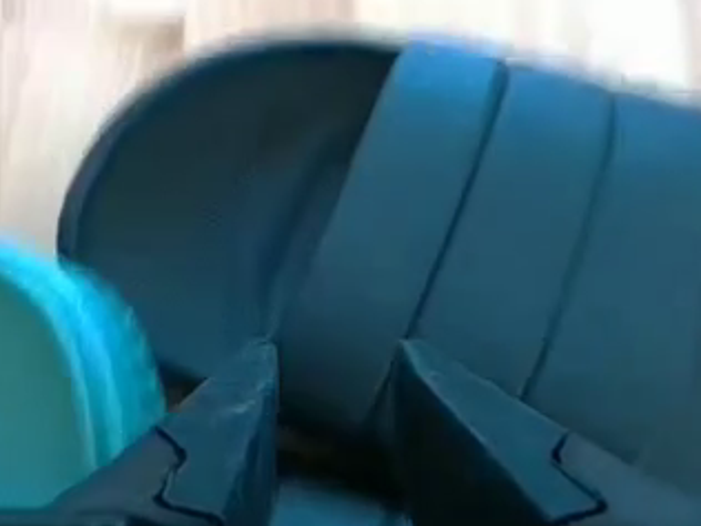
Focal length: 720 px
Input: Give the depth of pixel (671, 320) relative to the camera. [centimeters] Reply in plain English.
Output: Measured from the camera, pixel (671, 320) is 13.4 centimeters away.
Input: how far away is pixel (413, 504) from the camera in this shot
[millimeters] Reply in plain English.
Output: In this image, the depth of pixel (413, 504) is roughly 97 millimeters.
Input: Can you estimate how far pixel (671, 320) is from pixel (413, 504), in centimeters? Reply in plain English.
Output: Between pixel (413, 504) and pixel (671, 320), the distance is 6.5 centimeters.
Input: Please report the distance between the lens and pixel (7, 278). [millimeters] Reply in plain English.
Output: Along the camera's viewing axis, pixel (7, 278) is 130 millimeters out.
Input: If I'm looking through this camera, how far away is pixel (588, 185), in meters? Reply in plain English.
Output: From the lens, pixel (588, 185) is about 0.137 meters away.
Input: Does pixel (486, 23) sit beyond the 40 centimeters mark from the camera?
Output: no
